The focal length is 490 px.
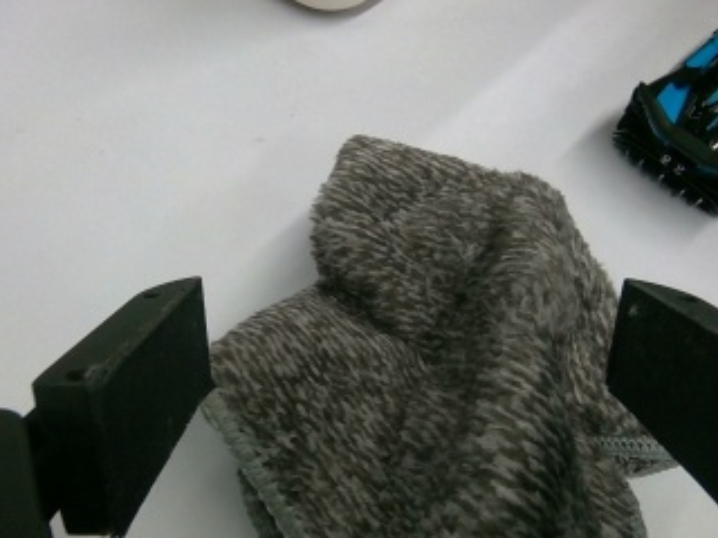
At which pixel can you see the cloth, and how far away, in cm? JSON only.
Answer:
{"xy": [440, 337], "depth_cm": 14.6}

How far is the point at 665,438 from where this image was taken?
84 mm

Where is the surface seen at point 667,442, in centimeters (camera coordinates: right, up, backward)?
(5.3, -3.0, -8.3)

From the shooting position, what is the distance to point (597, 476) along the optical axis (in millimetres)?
106

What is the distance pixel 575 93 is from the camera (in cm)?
25.2

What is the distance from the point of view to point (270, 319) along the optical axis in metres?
0.142

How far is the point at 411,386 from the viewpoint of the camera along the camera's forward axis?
0.137 m

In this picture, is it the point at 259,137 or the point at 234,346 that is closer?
the point at 234,346

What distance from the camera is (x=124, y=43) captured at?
260mm

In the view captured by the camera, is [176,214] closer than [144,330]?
No

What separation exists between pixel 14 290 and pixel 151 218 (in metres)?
0.058

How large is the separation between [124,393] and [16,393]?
0.139 metres

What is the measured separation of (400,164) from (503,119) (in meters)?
0.107

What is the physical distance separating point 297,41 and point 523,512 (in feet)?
0.830

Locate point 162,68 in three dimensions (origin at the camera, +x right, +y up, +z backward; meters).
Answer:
(-0.101, 0.104, -0.251)

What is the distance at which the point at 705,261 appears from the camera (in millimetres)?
207

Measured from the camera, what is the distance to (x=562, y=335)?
0.106 metres
